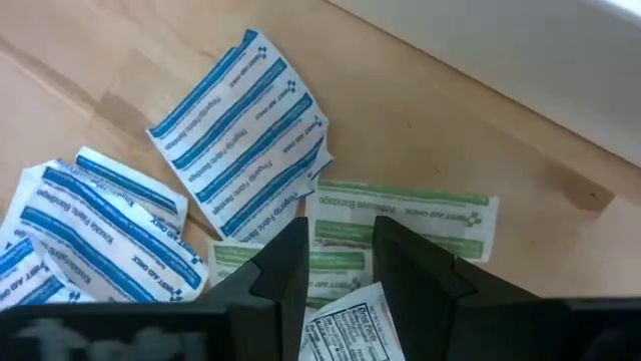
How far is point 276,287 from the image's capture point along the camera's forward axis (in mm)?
63

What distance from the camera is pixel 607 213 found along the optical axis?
9.7cm

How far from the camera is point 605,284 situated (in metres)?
0.097

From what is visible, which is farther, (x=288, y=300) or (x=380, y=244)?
(x=380, y=244)

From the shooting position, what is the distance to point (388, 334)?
4.30 inches

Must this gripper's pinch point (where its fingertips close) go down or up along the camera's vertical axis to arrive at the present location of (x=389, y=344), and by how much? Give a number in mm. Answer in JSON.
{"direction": "down", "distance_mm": 37}

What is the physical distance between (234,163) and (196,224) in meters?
0.027

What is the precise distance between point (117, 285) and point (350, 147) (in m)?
0.102

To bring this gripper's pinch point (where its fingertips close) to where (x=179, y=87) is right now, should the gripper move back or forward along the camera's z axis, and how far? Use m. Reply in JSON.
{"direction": "forward", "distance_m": 0.020}

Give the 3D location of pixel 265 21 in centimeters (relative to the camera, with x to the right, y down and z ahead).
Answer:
(-2.0, -6.0, 12.2)

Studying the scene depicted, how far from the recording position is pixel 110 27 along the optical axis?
0.452 feet

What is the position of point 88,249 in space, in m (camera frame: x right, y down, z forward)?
(-0.090, 0.027, 0.126)

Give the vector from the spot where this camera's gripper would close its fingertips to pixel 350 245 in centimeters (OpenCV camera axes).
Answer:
(0.1, 0.4, 0.3)

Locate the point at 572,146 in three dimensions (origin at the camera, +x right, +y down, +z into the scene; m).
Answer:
(0.079, -0.010, 0.100)

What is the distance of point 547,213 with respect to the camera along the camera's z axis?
0.101 meters

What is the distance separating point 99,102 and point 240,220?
0.083m

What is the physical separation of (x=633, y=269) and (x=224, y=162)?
0.134 metres

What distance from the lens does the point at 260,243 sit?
0.117 meters

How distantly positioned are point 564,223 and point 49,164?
18.8 cm

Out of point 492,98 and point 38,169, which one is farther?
point 38,169

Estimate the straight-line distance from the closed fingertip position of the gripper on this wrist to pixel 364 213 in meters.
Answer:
0.009

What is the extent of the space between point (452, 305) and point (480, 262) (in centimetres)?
5.3

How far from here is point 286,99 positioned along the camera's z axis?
0.118 metres

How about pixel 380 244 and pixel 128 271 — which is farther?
pixel 128 271

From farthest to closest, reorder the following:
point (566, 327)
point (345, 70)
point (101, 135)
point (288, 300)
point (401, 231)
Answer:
1. point (101, 135)
2. point (345, 70)
3. point (401, 231)
4. point (288, 300)
5. point (566, 327)

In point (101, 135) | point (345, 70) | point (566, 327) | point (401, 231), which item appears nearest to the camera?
point (566, 327)

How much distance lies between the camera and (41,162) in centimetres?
14.3
